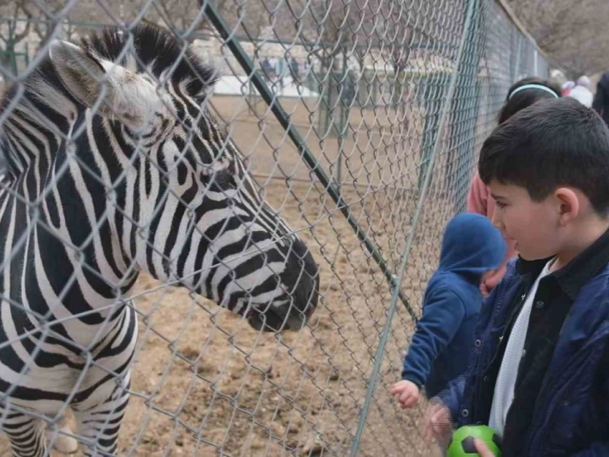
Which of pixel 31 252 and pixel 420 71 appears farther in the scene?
pixel 420 71

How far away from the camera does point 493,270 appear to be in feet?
7.24

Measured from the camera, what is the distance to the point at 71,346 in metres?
1.87

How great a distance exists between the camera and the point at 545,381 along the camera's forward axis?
4.19 feet

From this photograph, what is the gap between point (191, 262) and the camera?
1.62m

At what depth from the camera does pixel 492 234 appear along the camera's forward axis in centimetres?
203

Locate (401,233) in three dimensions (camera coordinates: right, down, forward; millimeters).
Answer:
(631, 33, 3754)

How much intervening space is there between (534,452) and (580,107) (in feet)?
2.74

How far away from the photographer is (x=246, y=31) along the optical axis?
143 cm

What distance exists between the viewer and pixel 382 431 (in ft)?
9.71

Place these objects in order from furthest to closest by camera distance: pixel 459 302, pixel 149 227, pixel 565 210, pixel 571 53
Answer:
1. pixel 571 53
2. pixel 459 302
3. pixel 149 227
4. pixel 565 210

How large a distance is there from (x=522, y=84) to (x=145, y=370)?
2865mm

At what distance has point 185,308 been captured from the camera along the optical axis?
4710 millimetres

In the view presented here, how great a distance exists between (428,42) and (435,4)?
0.71ft

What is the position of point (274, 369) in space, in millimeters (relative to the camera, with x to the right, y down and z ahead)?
(-192, 910, 3759)

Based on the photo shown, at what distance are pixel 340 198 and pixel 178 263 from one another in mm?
601

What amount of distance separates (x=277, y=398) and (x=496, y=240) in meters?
1.92

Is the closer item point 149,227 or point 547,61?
point 149,227

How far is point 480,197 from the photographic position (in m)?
2.76

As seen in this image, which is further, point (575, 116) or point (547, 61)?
point (547, 61)

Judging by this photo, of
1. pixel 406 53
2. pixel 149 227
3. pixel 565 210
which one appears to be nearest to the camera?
pixel 565 210

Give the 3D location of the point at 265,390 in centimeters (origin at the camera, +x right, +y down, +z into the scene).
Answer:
(-23, 95, 343)

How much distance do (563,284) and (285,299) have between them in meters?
0.74
